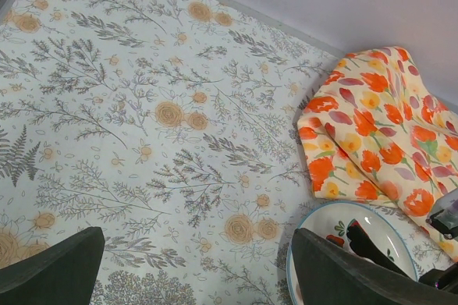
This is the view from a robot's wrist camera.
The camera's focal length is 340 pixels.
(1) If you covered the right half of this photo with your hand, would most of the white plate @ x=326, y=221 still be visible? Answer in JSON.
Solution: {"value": "no"}
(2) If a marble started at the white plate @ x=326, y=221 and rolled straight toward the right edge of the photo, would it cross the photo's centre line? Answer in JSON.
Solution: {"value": "no"}
